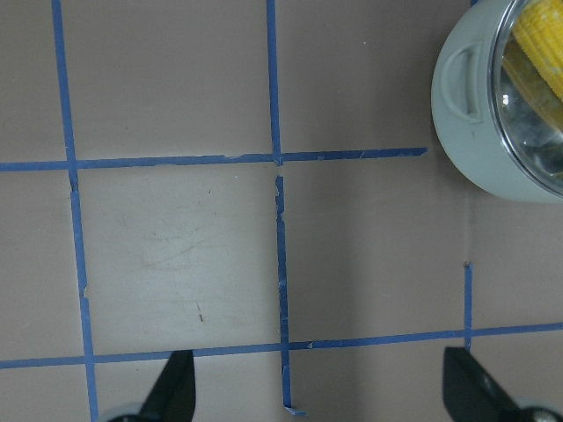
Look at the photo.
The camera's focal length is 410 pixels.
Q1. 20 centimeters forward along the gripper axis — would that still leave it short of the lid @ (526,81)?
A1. yep

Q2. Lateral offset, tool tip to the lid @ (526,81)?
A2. 0.259 meters right

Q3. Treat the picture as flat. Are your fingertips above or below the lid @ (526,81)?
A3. below

